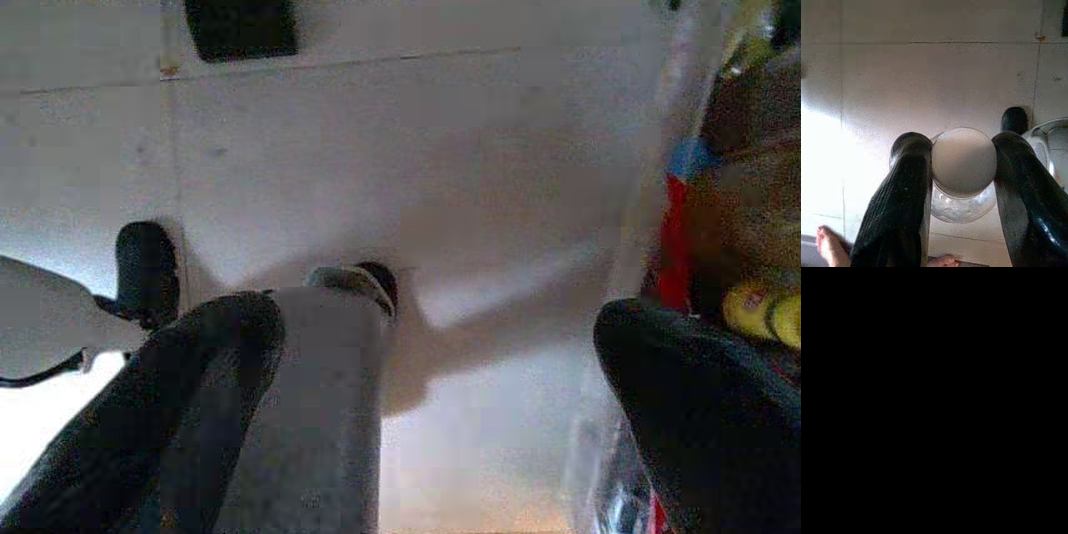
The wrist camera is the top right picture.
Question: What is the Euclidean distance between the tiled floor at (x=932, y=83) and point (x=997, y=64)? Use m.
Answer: 0.190m

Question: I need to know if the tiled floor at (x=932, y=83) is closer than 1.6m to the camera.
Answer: yep

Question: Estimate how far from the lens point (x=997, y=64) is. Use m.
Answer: 0.615m

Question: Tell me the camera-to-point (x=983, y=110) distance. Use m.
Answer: 0.639m

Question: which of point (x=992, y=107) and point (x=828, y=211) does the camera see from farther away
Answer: point (x=828, y=211)

